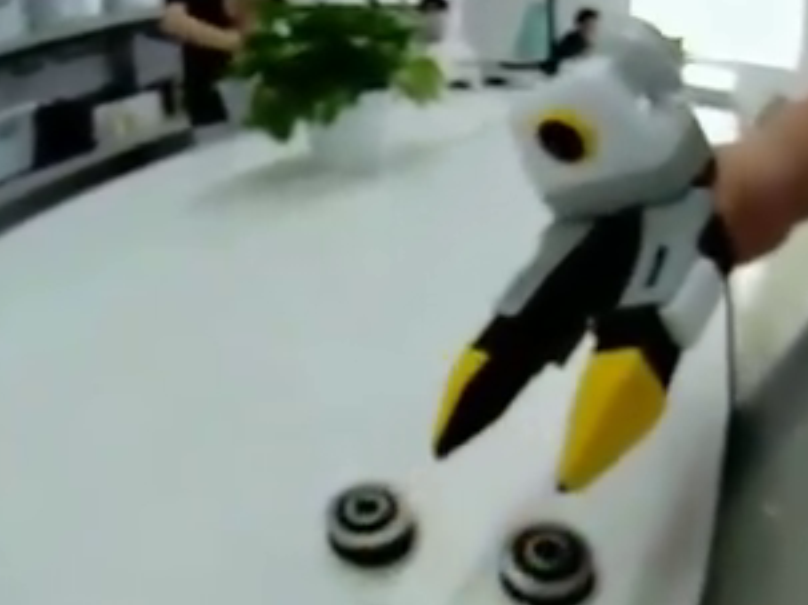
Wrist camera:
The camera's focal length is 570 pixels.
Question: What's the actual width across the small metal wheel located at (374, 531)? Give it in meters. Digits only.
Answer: 0.041

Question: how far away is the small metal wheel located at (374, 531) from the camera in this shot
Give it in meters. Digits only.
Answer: 0.251

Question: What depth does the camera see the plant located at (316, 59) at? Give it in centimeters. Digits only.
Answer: 70.9

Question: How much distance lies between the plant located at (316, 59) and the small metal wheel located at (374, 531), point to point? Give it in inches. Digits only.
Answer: 28.4

